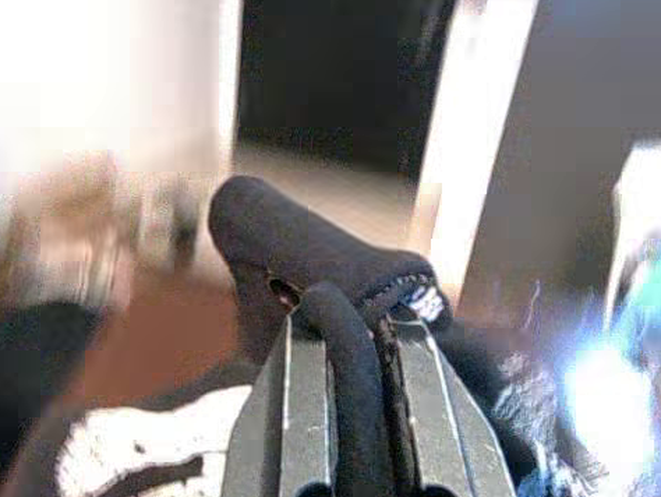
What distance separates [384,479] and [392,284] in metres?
0.042

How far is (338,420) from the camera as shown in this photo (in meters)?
0.079

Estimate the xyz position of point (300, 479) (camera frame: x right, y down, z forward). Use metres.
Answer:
(-0.004, 0.027, 0.068)

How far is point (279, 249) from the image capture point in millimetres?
128

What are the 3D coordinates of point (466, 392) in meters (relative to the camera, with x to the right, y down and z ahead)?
(0.020, 0.021, 0.085)

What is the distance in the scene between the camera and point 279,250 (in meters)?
0.128

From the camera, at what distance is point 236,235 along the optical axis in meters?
0.139

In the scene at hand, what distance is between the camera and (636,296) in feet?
3.437

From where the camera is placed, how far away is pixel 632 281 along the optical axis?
41.36 inches

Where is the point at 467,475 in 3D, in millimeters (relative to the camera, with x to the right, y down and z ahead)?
(17, 28, 71)

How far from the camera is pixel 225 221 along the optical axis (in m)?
0.143

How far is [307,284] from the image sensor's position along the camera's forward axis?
11.9 cm

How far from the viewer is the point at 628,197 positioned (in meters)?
1.073
